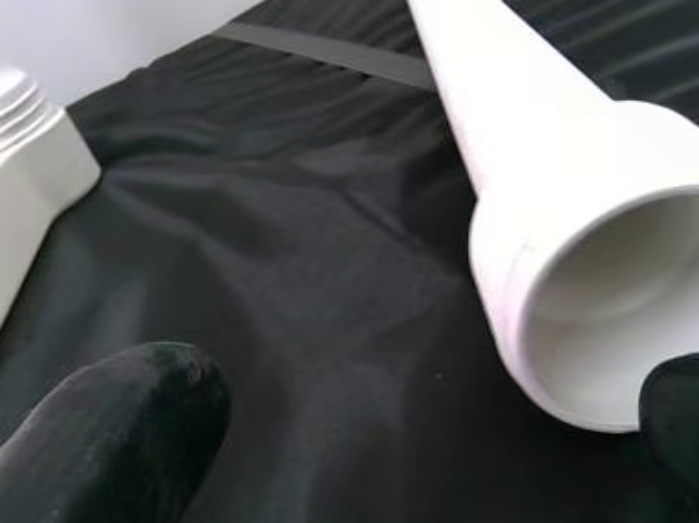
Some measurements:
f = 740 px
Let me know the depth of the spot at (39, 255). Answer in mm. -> 348 millimetres
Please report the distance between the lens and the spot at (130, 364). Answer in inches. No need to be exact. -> 3 inches
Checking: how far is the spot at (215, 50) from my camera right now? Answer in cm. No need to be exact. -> 53 centimetres
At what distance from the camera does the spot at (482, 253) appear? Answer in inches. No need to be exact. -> 5 inches
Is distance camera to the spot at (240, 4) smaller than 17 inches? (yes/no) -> no
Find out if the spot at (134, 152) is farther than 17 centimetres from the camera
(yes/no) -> yes
